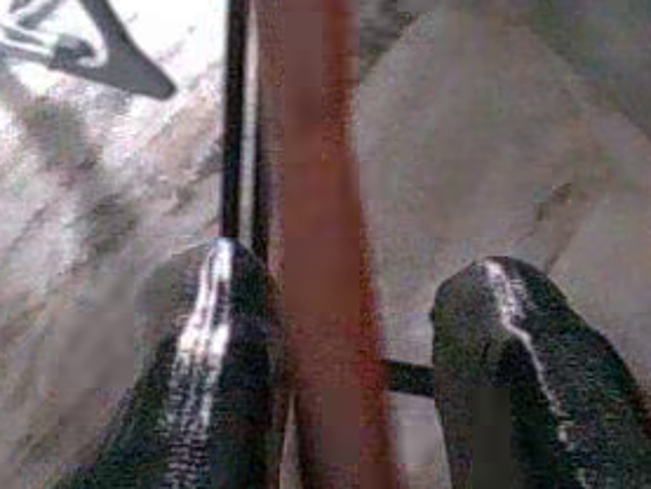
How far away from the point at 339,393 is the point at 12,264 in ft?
2.984

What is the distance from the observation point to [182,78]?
3.512ft

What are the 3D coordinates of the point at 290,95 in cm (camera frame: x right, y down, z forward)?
(-0.3, -1.3, 8.1)

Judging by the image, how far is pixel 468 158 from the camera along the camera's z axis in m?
1.003

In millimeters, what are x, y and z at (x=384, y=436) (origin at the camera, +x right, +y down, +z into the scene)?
(5, 15, 74)

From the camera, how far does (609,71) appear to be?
107.3cm

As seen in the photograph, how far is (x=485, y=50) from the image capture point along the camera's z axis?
1.094 m

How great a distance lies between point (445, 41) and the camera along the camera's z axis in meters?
1.102

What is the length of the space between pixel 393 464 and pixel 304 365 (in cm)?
1.1

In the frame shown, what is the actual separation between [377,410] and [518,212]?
0.910 m

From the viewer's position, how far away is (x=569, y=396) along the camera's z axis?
0.246ft

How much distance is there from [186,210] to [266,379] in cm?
89.5

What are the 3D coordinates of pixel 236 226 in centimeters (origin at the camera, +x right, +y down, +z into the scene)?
(-7.0, -1.3, 74.2)

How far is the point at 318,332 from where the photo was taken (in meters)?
0.073

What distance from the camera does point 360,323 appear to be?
0.075m

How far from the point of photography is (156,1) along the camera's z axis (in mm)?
1144
